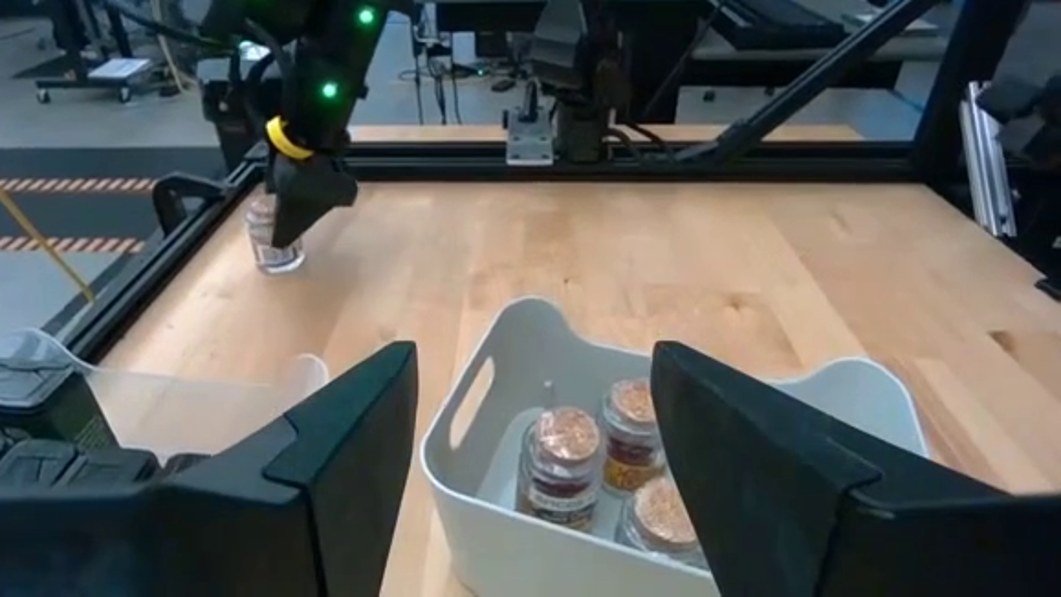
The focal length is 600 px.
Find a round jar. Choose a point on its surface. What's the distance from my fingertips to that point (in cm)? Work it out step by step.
Where the fingertips would meet: pixel (534, 376), depth ≈ 11.0 cm
Round jar: pixel (277, 259), depth ≈ 50.6 cm
Ahead = object depth - fingertip depth = 50.6 - 11.0 = 39.6 cm
Right of the fingertips ≈ -18.2 cm
Down from the fingertips ≈ -3.1 cm
Total distance = sqrt(ahead^2 + right^2 + down^2) = sqrt(39.6^2 + (-18.2)^2 + (-3.1)^2) = 43.7 cm
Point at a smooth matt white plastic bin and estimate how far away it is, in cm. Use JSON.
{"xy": [521, 557], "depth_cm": 23.4}
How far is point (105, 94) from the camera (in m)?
3.929
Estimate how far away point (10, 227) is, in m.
2.397
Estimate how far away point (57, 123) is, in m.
3.453
